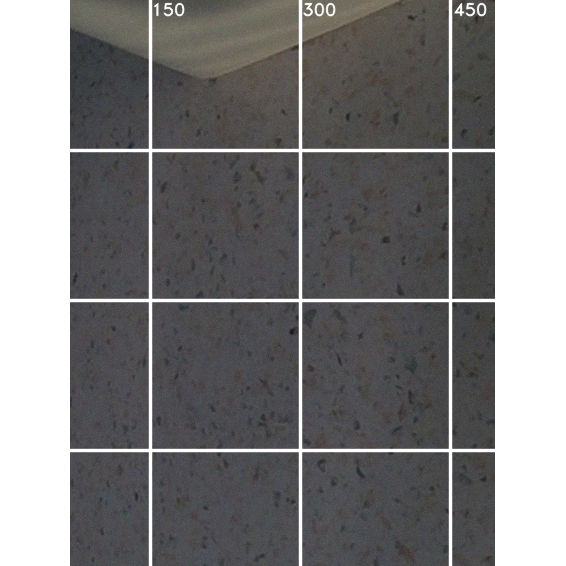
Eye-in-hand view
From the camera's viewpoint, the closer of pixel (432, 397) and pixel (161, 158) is pixel (432, 397).
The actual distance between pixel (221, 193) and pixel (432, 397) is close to 100mm.
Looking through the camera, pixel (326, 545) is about 193mm away.
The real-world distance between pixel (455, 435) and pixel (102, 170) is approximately 173mm.
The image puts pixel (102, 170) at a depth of 273mm.
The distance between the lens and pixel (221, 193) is 233mm.
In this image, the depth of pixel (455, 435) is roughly 174mm.
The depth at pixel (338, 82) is 209mm.
